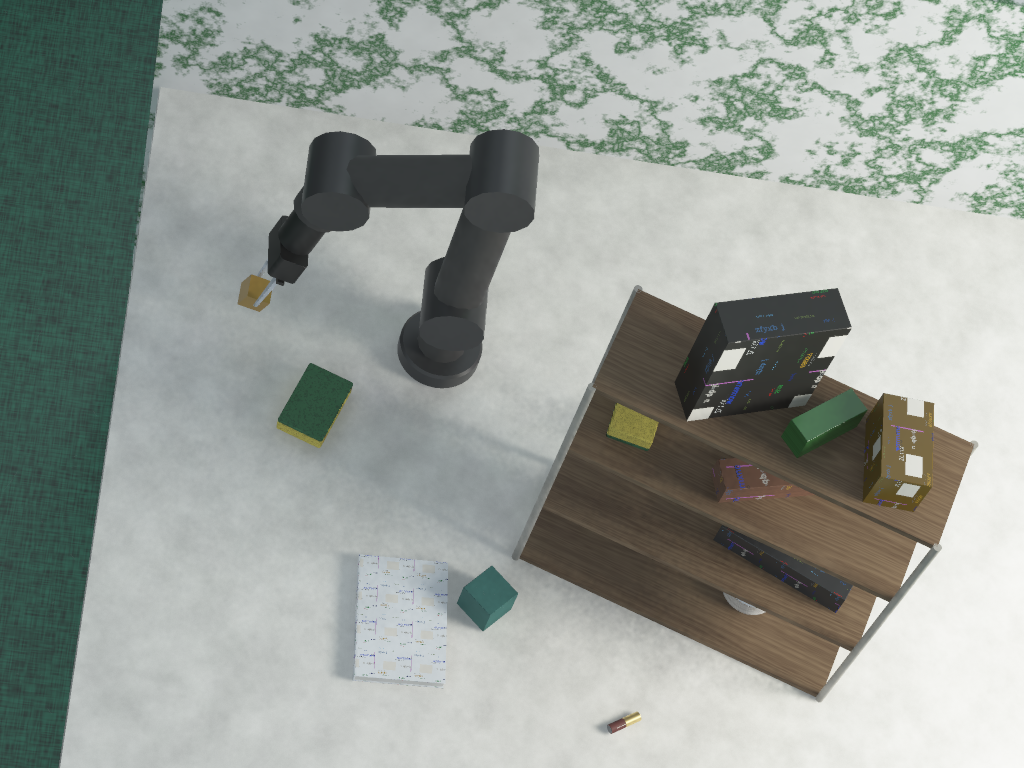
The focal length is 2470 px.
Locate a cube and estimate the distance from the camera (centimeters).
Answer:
[487, 598], 351.4 centimeters

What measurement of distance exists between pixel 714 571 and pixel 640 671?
0.206 metres

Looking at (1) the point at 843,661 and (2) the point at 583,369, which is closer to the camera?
(1) the point at 843,661

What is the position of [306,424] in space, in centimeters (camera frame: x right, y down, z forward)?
(-30.3, 6.0, 363.0)

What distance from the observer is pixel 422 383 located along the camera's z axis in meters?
3.729

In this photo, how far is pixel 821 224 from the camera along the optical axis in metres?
4.033

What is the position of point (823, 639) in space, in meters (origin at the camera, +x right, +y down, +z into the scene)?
(0.460, 0.377, 3.641)

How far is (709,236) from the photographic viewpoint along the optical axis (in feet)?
13.047

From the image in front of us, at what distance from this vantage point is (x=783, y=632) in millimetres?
3633

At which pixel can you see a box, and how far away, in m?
(898,452), 3.143 m

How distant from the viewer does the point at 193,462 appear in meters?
3.594

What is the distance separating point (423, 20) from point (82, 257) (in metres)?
1.236

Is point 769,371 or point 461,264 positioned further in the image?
point 461,264

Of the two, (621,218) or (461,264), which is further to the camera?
(621,218)

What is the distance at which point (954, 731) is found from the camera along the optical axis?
3619mm

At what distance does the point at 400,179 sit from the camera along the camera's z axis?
3.396m

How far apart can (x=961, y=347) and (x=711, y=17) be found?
70.0 cm

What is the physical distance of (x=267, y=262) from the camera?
3.642 m

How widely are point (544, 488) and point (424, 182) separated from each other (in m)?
0.455
